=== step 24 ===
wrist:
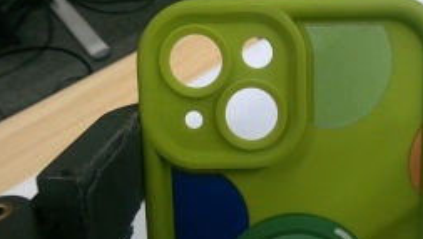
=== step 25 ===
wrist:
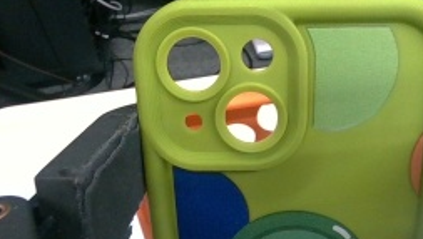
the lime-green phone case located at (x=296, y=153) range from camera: 8 centimeters
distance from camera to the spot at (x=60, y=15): 115 centimeters
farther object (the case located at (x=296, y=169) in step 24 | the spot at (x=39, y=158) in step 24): the spot at (x=39, y=158) in step 24
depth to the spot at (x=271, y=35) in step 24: 7 centimeters
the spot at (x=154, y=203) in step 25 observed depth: 9 centimeters
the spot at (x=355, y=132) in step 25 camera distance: 7 centimeters
